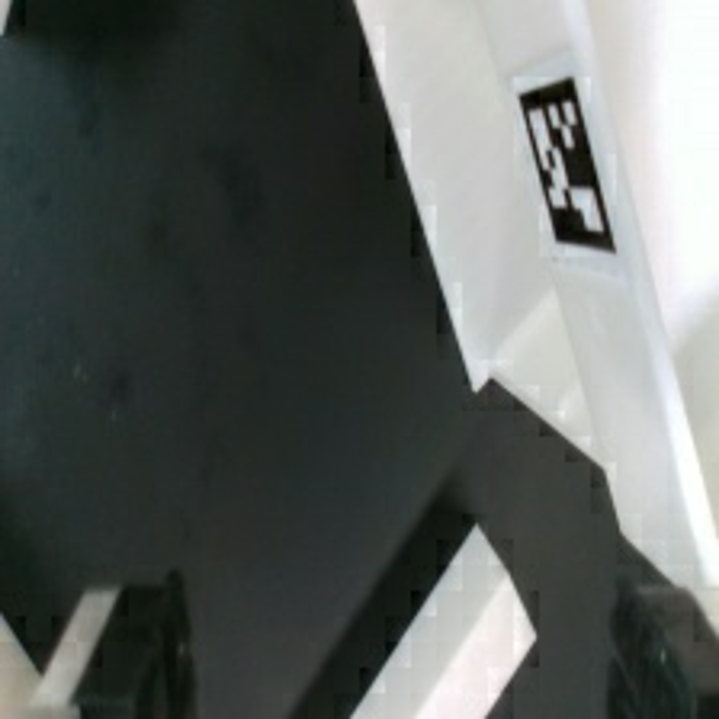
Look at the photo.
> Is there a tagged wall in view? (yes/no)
Yes.
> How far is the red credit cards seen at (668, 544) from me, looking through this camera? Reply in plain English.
This photo doesn't show any red credit cards.
